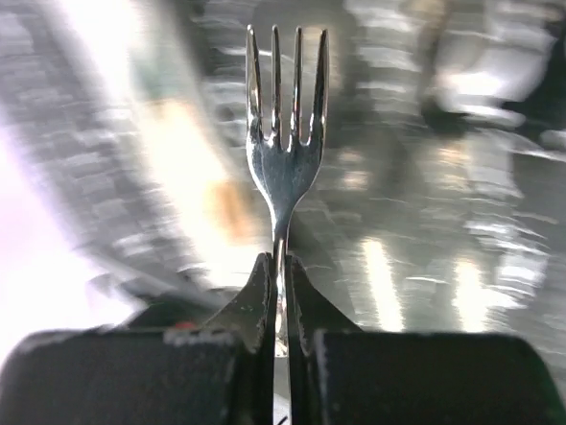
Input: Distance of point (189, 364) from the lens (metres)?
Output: About 0.032 m from the camera.
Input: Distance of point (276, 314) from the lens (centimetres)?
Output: The camera is 8.9 cm from point (276, 314).
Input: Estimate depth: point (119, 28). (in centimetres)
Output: Approximately 20.7 cm.
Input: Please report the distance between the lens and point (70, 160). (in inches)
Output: Roughly 19.1 in from the viewpoint.
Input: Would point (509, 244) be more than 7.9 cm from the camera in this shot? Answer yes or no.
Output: Yes.
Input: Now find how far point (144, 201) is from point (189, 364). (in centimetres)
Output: It's about 39.3 cm.
